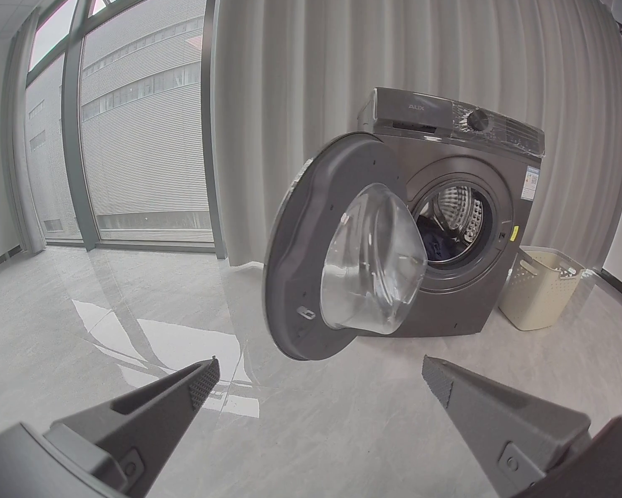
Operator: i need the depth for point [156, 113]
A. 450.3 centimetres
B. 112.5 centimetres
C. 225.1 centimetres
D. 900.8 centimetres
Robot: B
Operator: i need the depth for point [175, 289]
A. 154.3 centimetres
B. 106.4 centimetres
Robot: B
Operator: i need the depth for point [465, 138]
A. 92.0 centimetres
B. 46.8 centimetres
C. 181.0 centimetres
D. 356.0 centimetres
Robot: B
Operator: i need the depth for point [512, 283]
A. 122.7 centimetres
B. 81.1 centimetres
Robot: B
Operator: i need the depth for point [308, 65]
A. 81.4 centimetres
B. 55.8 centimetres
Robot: A
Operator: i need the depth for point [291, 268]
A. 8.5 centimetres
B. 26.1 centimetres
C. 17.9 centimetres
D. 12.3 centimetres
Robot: B
